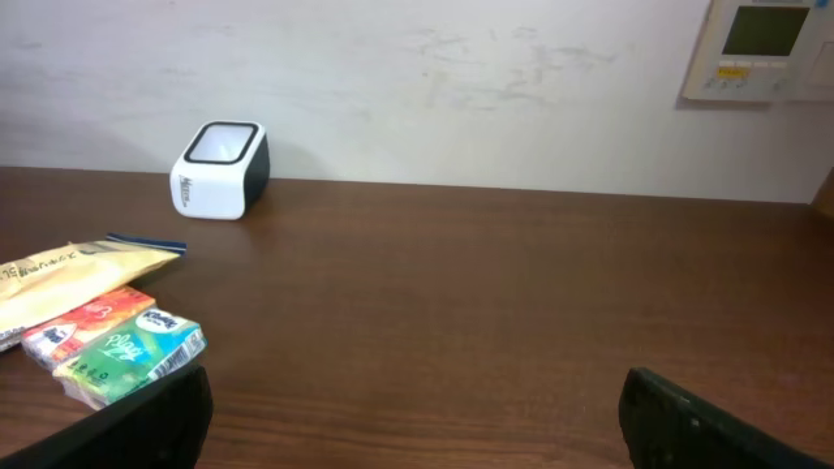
- The orange pack, left or right of the fingertips, and how much?
- Left: 0.250 m.
- What is the forward (approach-axis) distance from the jaw tips to the cream snack bag seen at (54, 280)?
- Roughly 0.210 m.
- Along the approach axis only, how far from the fingertips to the orange pack?
- Roughly 0.165 m.
- What left-right shift would put the TCP in line with the cream snack bag seen at (54, 280)?
- Left: 0.284 m.
